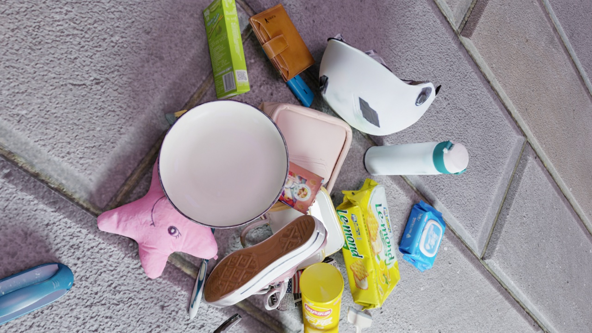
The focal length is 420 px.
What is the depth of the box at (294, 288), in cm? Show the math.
Edges: (276, 309), (333, 259)
Actual size ≈ 14.6 cm
Size in the image = √((333 - 276)² + (309 - 259)²) = 76 px
Depth = focal length × actual size / size in the image = 420 × 14.6 / 76 = 80.7 cm
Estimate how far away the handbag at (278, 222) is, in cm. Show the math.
Edges: (243, 246), (335, 211)
Actual size ≈ 18.1 cm
Size in the image = √((335 - 243)² + (246 - 211)²) = 98 px
Depth = focal length × actual size / size in the image = 420 × 18.1 / 98 = 77.6 cm
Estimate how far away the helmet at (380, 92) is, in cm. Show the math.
Edges: (320, 64), (424, 113)
Actual size ≈ 22.5 cm
Size in the image = √((424 - 320)² + (113 - 64)²) = 115 px
Depth = focal length × actual size / size in the image = 420 × 22.5 / 115 = 82.2 cm
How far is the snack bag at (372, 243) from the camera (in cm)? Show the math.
Edges: (357, 189), (379, 307)
Actual size ≈ 24.5 cm
Size in the image = √((379 - 357)² + (307 - 189)²) = 120 px
Depth = focal length × actual size / size in the image = 420 × 24.5 / 120 = 85.8 cm
